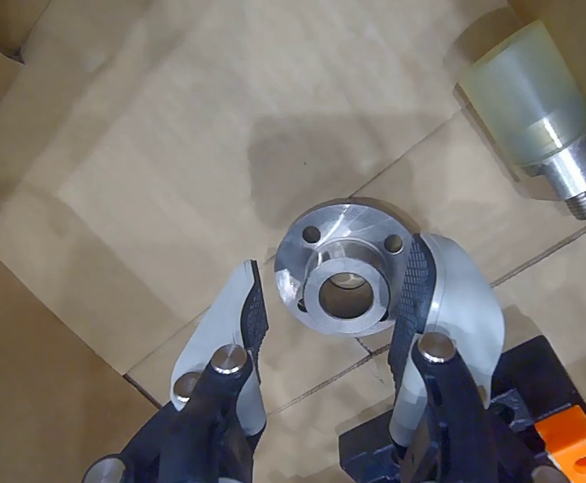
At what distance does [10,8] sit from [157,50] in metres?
0.044

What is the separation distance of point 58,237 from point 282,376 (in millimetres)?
116

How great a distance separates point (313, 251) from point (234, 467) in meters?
0.066

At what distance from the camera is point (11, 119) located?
15.2 cm

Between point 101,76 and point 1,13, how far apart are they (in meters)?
0.032

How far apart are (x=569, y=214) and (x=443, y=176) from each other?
0.048 metres

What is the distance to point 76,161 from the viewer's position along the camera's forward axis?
0.154 meters

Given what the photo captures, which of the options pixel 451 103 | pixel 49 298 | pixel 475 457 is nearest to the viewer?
pixel 475 457

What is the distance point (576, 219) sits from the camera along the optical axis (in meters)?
0.125

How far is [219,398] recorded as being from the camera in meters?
0.080

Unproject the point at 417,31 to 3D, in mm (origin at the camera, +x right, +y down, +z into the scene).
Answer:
(40, -66, 115)

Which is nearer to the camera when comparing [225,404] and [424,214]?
[225,404]

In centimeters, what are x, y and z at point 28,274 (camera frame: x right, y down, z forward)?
(-12.0, 1.6, 18.0)

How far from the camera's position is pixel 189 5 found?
0.409 ft

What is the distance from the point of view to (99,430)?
171 mm

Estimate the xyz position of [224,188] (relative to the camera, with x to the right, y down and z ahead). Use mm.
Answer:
(-26, -18, 147)

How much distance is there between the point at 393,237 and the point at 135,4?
4.65 inches

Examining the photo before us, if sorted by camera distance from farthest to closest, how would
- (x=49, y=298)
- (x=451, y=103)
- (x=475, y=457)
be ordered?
(x=49, y=298), (x=451, y=103), (x=475, y=457)

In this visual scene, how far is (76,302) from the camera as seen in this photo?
181 millimetres

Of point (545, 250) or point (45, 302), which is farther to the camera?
point (45, 302)

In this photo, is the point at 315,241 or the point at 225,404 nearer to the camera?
the point at 225,404

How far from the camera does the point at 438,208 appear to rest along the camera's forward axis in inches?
5.26

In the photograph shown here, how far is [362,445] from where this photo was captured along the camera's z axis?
16.9 cm
